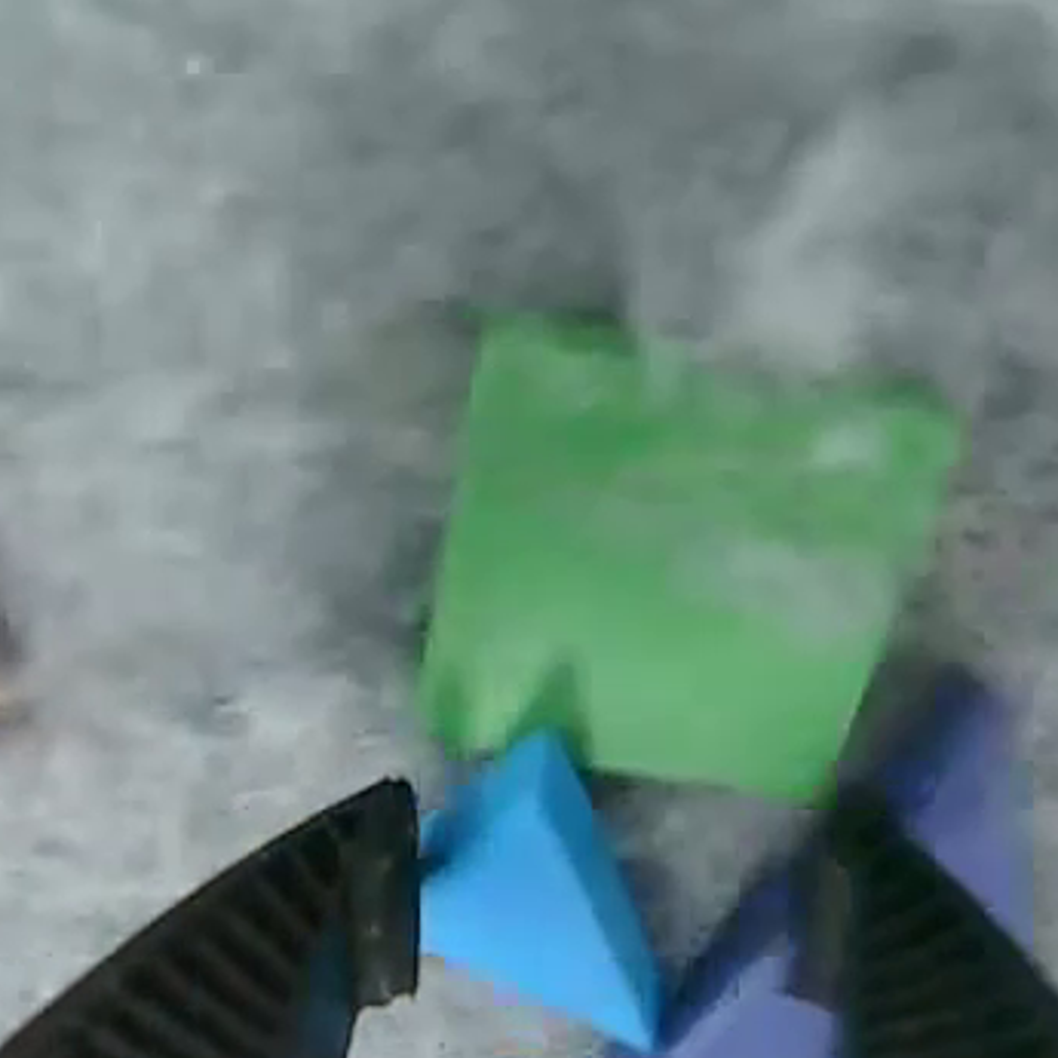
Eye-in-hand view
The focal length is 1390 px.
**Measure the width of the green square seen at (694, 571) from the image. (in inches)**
1.5

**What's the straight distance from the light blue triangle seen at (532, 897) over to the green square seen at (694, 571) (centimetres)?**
3.3

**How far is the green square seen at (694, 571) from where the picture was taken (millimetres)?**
113

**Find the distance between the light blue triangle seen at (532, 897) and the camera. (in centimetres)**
12.3

